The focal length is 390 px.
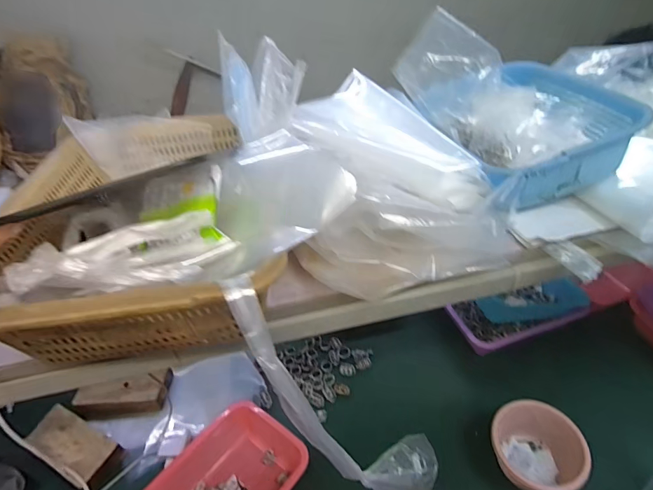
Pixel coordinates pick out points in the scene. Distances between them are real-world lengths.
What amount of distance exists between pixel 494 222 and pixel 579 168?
12.6cm

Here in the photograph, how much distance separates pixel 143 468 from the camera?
0.746 metres

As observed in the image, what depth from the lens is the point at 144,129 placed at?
1.744 ft

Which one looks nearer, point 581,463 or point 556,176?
point 556,176

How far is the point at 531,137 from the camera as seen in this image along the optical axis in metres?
0.484

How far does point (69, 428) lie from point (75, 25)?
5.727ft

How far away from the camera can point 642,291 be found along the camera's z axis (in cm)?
87.1

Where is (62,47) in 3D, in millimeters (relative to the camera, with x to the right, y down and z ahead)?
(-978, -731, 1514)

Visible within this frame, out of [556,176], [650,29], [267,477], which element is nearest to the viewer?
[556,176]

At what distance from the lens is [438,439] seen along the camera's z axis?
0.863 metres

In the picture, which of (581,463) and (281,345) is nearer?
(581,463)

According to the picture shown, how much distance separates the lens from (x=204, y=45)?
1770 mm

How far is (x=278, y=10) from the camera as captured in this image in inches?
67.66

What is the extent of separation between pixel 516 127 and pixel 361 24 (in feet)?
5.026

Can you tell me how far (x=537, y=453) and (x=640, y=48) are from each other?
2.230 ft

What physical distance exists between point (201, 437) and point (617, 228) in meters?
0.729

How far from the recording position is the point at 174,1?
1701 mm

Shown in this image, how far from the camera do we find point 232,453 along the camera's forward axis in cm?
73.3

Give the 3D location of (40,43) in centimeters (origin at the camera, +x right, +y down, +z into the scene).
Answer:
(-99.8, -70.6, 143.5)

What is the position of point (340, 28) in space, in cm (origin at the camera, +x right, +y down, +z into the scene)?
(6.8, -97.6, 180.0)

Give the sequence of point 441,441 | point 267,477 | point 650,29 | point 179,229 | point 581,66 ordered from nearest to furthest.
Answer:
1. point 179,229
2. point 581,66
3. point 267,477
4. point 441,441
5. point 650,29

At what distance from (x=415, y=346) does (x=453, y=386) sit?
123mm

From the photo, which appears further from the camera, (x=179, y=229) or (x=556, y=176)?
(x=556, y=176)
